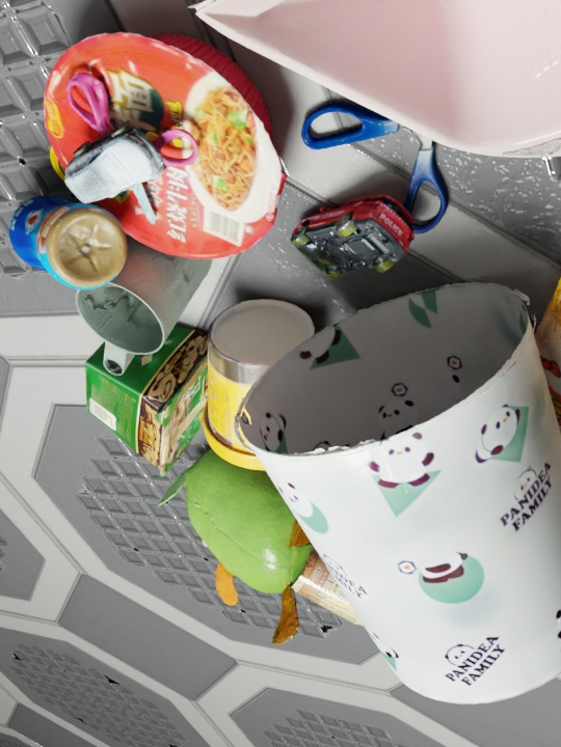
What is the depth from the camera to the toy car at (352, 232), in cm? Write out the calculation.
Edges: (292, 243), (412, 228)
Physical size across the line of sight ≈ 9.2 cm
Size in the image = √((412 − 292)² + (243 − 228)²) = 121 px
Focal length ≈ 950 px
Depth = focal length × physical size / size in the image = 950 × 9.2 / 121 = 72.2 cm
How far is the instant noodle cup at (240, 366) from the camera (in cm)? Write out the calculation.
Edges: (279, 299), (219, 457)
Physical size across the line of sight ≈ 15.1 cm
Size in the image = √((279 − 219)² + (457 − 299)²) = 169 px
Depth = focal length × physical size / size in the image = 950 × 15.1 / 169 = 84.9 cm
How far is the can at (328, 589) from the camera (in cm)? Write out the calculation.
Edges: (312, 551), (360, 625)
Physical size across the line of sight ≈ 10.5 cm
Size in the image = √((360 − 312)² + (625 − 551)²) = 88 px
Depth = focal length × physical size / size in the image = 950 × 10.5 / 88 = 113.4 cm
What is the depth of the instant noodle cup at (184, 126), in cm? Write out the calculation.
Edges: (52, 165), (283, 165)
Physical size across the line of sight ≈ 17.2 cm
Size in the image = 283 − 52 = 231 px
Depth = focal length × physical size / size in the image = 950 × 17.2 / 231 = 70.7 cm
